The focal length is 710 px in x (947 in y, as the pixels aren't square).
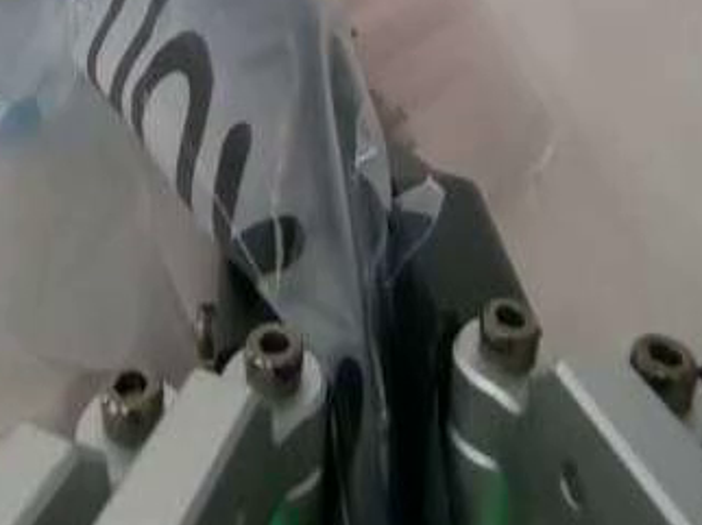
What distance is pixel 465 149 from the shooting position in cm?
39.5

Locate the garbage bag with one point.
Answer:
(90, 72)

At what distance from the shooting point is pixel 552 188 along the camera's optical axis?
1.386 feet

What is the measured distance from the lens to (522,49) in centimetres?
38.3

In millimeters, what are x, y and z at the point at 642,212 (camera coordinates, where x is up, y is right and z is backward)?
(23, 166, -434)

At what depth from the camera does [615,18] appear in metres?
0.382

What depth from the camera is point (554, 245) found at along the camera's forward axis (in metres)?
0.442

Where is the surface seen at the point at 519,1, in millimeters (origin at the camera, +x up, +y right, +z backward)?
(102, 87, -374)

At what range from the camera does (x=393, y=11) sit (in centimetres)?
35.1

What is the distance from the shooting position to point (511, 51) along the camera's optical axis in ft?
1.187

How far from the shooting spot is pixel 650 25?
384mm
